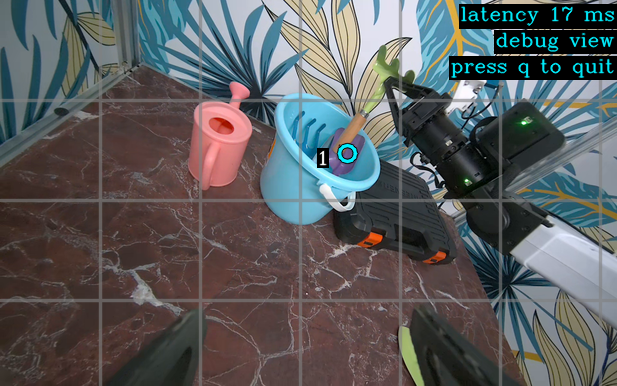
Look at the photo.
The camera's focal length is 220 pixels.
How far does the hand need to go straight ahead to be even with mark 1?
0.379 m
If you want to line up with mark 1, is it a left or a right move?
Right
